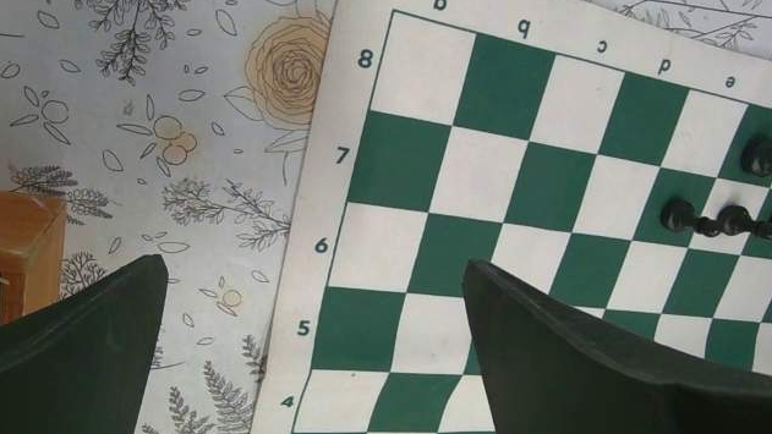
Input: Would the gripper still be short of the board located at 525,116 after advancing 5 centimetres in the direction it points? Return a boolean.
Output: True
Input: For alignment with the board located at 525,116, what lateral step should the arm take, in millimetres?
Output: 86 millimetres to the right
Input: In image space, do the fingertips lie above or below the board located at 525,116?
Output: Below
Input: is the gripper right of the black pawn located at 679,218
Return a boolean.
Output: False
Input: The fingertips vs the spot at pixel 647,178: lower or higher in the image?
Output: Lower
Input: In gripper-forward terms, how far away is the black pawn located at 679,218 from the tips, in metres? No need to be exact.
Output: 0.07 metres
